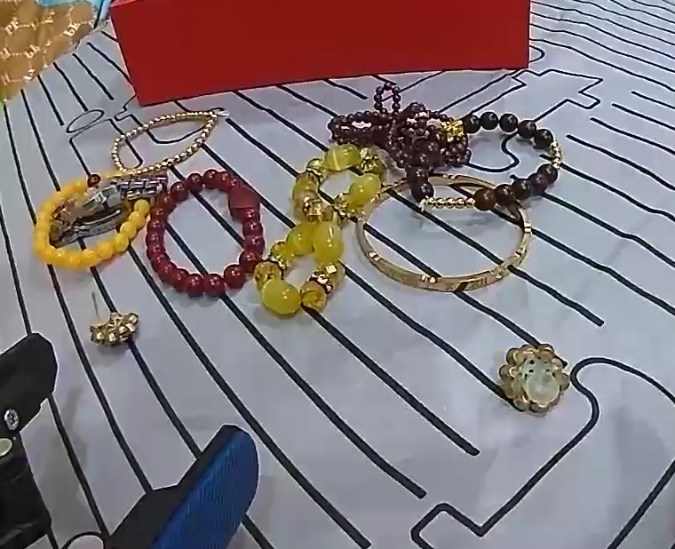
Question: Which of the two, pixel (655, 59) or pixel (124, 291), is further from the camera? Answer in JSON.
Answer: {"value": "pixel (655, 59)"}

Question: Could you estimate how far pixel (382, 226) is from the camera? (in millimeters) Answer in JSON.
Answer: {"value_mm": 196}

Question: the camera and pixel (549, 456) more than 300 millimetres apart? Answer in JSON.
Answer: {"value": false}

Question: How far is pixel (456, 170) from where the picture was taken? (in millimeters) Answer in JSON.
Answer: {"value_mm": 210}

Question: What's the depth to pixel (394, 397)? (in millimeters) Answer in JSON.
Answer: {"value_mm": 146}

